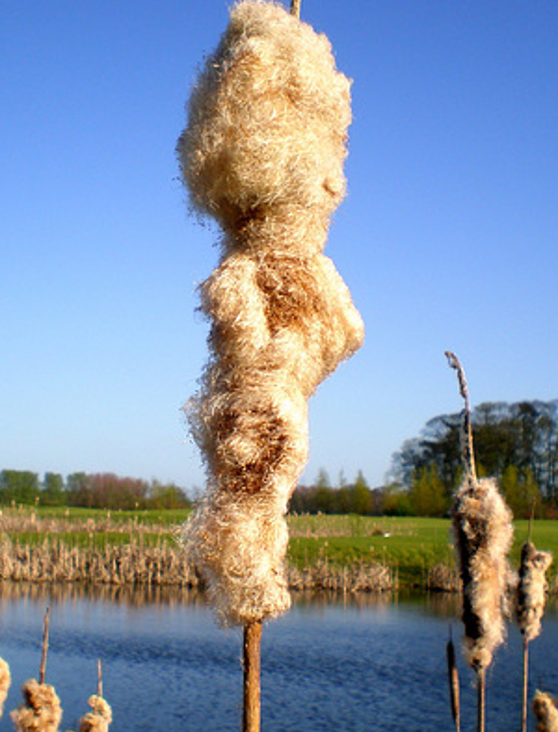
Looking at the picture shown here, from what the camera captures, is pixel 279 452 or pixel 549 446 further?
pixel 549 446

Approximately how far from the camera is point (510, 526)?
2565 mm

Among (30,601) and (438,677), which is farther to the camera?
(30,601)

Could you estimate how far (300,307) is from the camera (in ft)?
6.90

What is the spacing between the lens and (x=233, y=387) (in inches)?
81.9

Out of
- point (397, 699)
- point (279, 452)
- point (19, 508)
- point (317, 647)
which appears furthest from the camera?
point (19, 508)

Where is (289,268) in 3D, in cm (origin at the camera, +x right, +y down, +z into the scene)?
(2, -22, 209)

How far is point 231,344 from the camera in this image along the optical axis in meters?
2.06

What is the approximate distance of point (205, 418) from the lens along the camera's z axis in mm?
2100

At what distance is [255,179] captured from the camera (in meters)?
2.13

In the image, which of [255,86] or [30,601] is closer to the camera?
[255,86]

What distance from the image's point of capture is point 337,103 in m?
2.24

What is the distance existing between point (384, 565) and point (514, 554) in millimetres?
3264

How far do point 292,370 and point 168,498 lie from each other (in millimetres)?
18309

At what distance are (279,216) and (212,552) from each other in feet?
2.56

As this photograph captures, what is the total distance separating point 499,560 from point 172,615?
15.2 m

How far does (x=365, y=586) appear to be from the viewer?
20.8 metres

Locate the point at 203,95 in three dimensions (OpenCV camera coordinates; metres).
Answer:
(-0.18, -0.65, 2.26)

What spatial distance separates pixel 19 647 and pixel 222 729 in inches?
164

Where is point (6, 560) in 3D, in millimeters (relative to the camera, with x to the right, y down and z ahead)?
(-5243, 3736, 17402)

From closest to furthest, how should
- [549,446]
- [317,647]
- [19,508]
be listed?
[549,446] < [317,647] < [19,508]

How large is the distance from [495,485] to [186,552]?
0.97m

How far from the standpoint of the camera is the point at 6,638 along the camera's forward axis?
13.3 m
